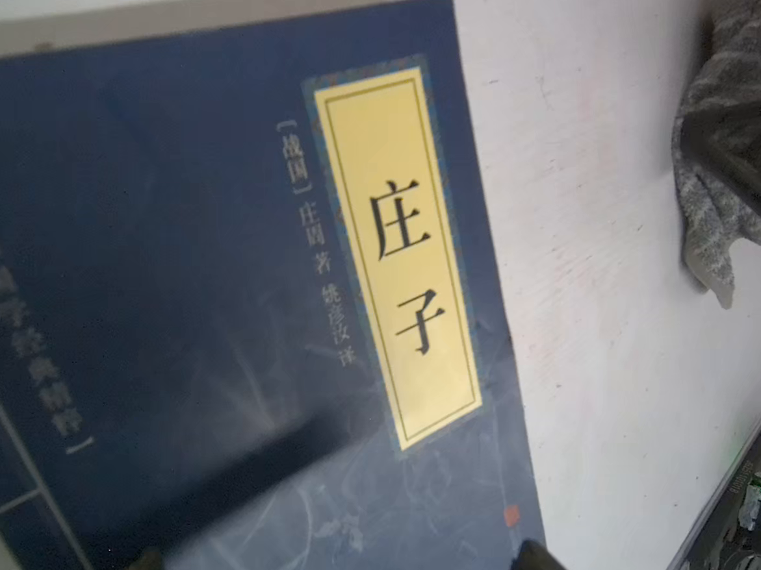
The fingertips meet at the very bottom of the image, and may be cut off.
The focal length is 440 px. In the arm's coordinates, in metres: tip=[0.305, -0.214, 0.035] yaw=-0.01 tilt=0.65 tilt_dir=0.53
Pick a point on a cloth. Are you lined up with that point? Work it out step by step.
Cloth: at (730, 136)
Going straight down, the gripper lands at: (307, 528)
Error right in the picture ≈ 0.240 m
Error up in the picture ≈ 0.114 m
Picture right, in the arm's axes = (cos(yaw), sin(yaw)) = (cos(-0.01), sin(-0.01)) = (1.000, -0.010)
Picture up, in the arm's axes = (-sin(yaw), cos(yaw)) = (0.010, 1.000)
Move = error right · picture right + error up · picture up = 0.240 · (1.000, -0.010) + 0.114 · (0.010, 1.000) = (0.241, 0.112) m
Goal = tip + move = (0.305, -0.214) + (0.241, 0.112) = (0.546, -0.102) m
Length of the move = √(0.241² + 0.112²) = 0.266 m
Lined up (within 0.02 m)? 0.266 ≥ 0.02, so no
